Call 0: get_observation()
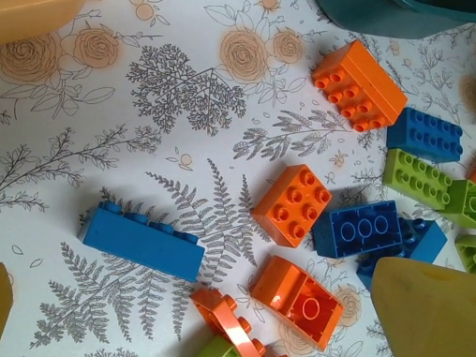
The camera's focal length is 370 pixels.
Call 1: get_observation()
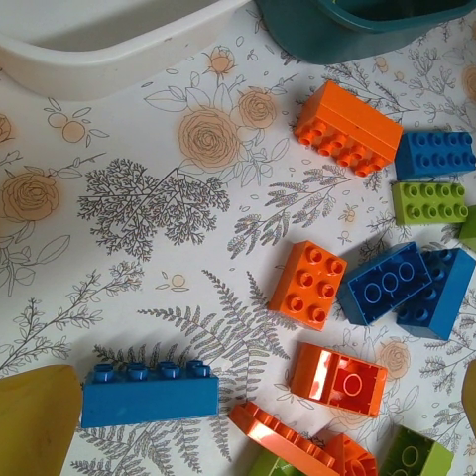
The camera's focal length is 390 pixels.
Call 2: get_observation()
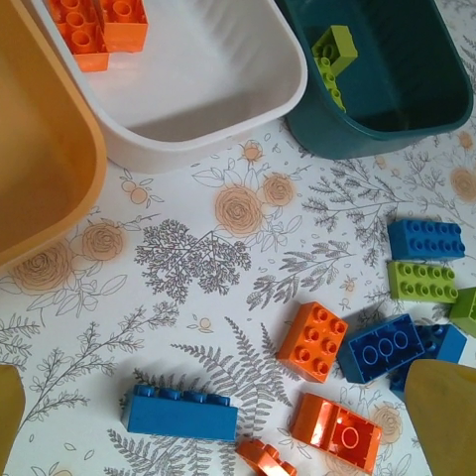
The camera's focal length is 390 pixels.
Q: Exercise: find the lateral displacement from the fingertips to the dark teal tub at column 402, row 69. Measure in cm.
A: 19.1 centimeters to the right
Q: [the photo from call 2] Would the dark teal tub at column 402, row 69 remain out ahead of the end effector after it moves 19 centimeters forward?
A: yes
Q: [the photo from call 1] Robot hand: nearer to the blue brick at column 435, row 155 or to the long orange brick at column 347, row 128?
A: the long orange brick
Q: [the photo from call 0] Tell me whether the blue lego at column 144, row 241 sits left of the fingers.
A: yes
